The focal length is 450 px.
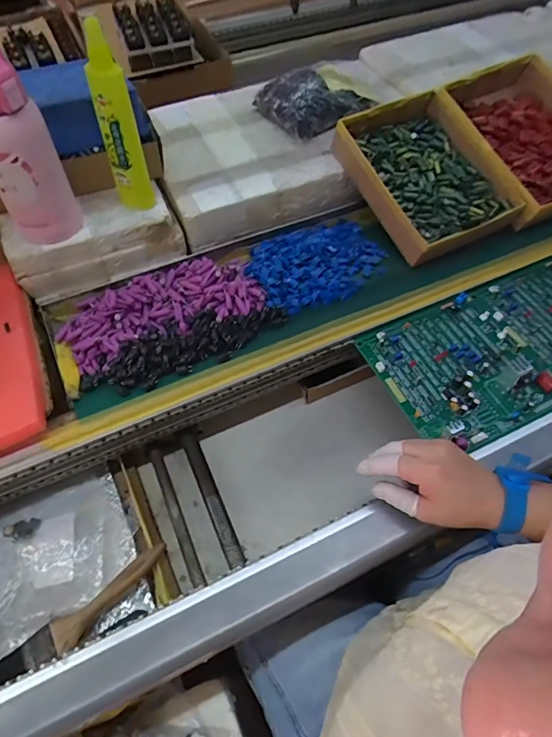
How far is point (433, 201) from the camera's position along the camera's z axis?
25.61 inches

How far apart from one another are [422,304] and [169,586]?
18.27 inches

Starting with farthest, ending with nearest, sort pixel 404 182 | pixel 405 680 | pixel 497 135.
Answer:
pixel 497 135, pixel 404 182, pixel 405 680

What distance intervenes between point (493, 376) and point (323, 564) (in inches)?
11.99

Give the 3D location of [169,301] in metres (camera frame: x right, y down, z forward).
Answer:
(-0.138, -0.088, 0.580)

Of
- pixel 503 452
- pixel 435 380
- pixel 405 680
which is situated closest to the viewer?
pixel 405 680

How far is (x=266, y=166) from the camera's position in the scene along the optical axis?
0.646 metres

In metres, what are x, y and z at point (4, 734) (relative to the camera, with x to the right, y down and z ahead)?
(-0.213, 0.287, 0.349)

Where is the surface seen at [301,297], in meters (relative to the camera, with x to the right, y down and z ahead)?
(0.034, -0.094, 0.588)

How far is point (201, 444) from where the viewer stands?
58.5cm

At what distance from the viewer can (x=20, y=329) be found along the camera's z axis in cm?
53.2

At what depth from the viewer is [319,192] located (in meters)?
0.691

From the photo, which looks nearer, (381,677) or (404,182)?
(381,677)

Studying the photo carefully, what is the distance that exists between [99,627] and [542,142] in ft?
3.046

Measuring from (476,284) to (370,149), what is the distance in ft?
0.813

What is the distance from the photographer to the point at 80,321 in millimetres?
559

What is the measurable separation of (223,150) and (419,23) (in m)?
1.064

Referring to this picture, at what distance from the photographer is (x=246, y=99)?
2.432 feet

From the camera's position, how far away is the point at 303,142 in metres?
0.680

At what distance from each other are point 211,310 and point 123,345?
113 mm

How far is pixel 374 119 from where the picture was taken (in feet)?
2.188

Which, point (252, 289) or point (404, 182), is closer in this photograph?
point (252, 289)

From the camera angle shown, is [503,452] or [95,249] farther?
[95,249]
